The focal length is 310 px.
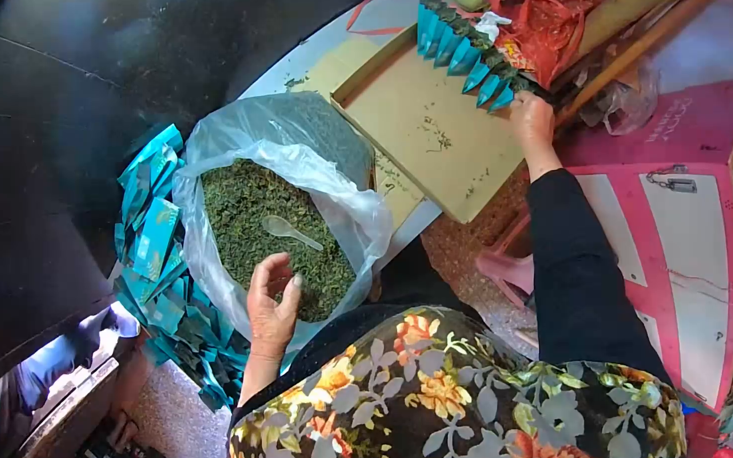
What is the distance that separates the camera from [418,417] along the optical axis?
0.155m

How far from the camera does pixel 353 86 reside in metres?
0.536

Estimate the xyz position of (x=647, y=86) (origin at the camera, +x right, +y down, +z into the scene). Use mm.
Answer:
(912, -514, 606)

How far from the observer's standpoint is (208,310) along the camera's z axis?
0.479 m

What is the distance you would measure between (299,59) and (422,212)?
1.320 ft

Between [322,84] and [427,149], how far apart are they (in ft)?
0.792

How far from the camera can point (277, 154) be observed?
0.371 m

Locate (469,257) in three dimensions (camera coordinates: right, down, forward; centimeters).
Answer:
(41.3, 11.4, 117.3)

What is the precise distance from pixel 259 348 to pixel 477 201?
1.523 ft

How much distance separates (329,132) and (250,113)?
0.457 ft

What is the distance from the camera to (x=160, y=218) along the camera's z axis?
0.408m

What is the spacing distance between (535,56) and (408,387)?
0.735 meters

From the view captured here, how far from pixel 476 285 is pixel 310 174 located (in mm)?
1031

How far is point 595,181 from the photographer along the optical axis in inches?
27.50

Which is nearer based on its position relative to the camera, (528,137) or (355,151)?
(528,137)

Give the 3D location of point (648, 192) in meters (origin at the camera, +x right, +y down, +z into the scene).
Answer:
(1.288, -0.203, 0.956)

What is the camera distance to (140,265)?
0.421 metres

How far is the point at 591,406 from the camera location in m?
0.113

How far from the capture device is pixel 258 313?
349 mm
